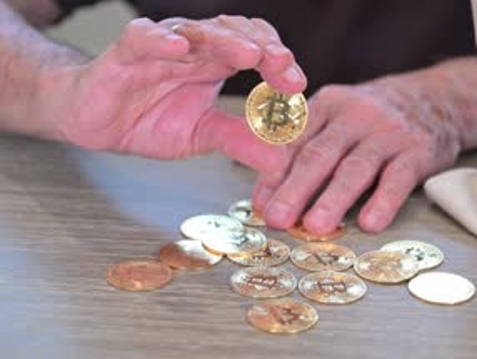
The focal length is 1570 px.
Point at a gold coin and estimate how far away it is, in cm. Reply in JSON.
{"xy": [282, 316], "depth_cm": 89.7}
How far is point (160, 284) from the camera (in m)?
0.92
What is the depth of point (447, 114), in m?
1.16
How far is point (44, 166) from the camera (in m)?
1.10
